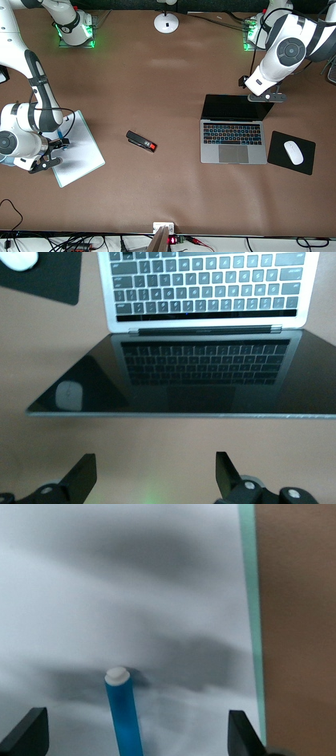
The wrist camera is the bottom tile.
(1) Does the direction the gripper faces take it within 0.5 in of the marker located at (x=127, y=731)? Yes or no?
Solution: no
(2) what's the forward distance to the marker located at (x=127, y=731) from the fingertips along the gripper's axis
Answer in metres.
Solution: 0.028 m
